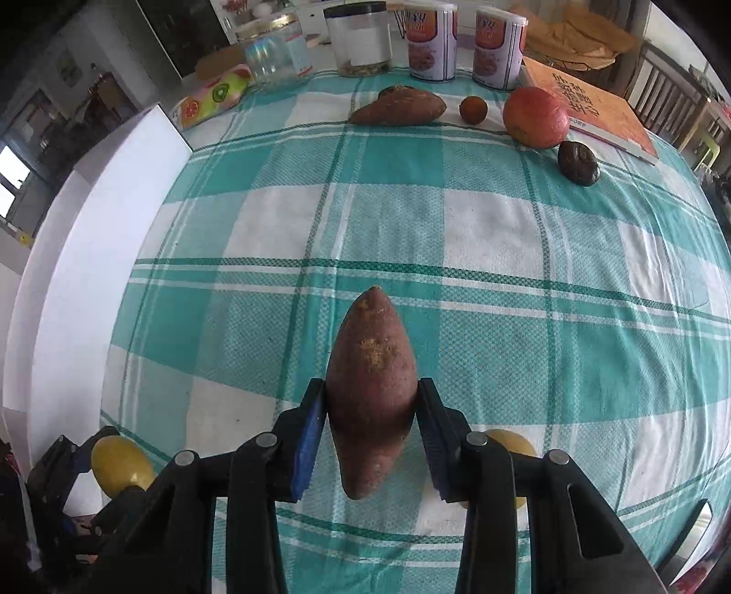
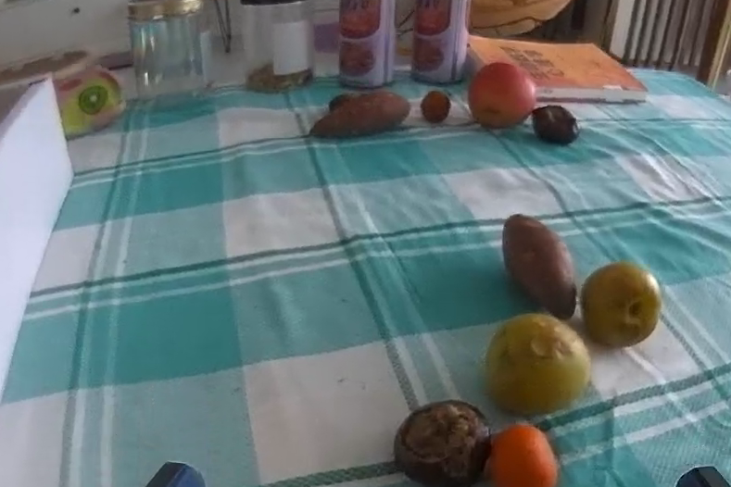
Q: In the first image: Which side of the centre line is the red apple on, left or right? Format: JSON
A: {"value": "right"}
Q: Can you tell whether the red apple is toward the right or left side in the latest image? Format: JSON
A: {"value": "right"}
